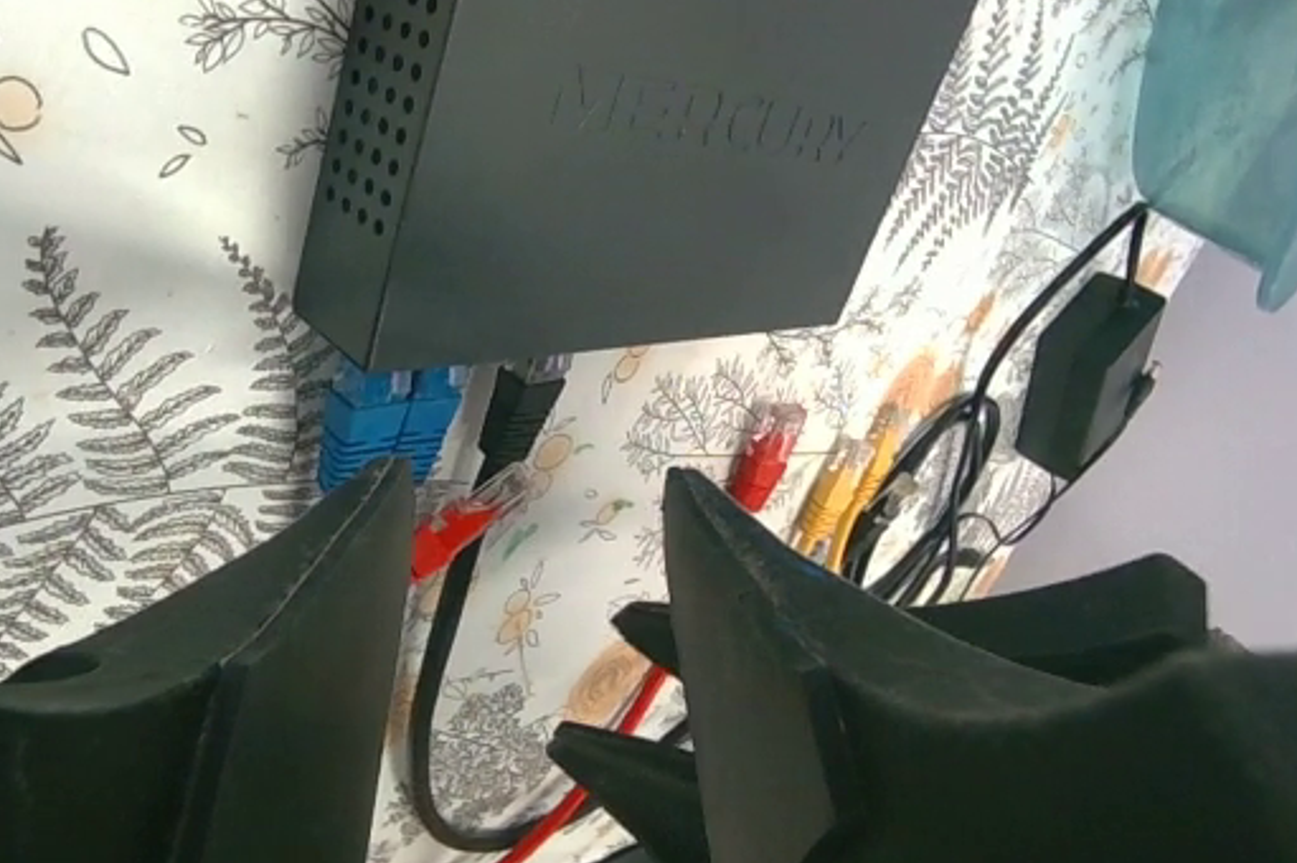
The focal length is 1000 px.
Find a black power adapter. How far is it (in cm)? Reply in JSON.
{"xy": [1090, 384], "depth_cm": 49.8}
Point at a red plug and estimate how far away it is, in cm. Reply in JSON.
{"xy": [770, 447], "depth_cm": 32.8}
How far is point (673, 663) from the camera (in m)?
0.241
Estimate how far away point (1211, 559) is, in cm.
67.2
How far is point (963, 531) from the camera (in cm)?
57.1
